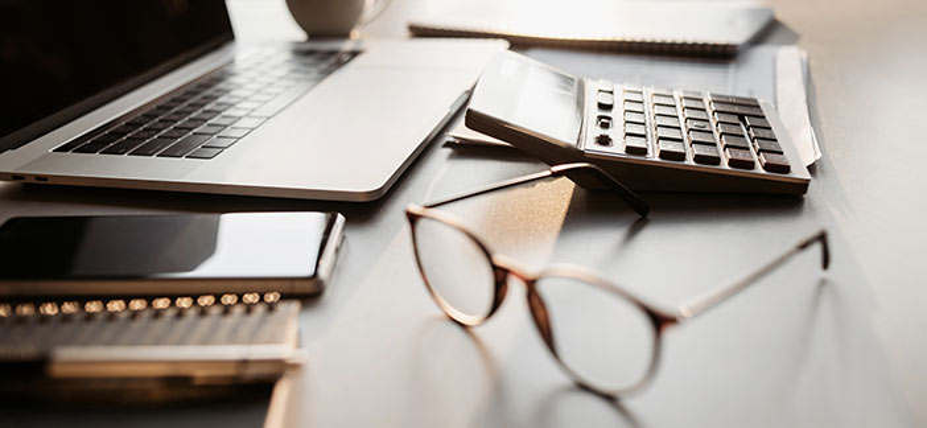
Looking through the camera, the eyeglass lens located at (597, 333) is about 33.7 cm away.
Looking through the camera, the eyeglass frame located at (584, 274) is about 31.1 cm away.
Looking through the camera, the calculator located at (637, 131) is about 44.2 cm away.
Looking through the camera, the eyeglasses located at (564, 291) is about 32.5 cm away.
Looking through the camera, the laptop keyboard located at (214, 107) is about 53.8 cm away.
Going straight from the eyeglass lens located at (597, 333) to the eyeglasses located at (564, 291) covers 2.6 cm.
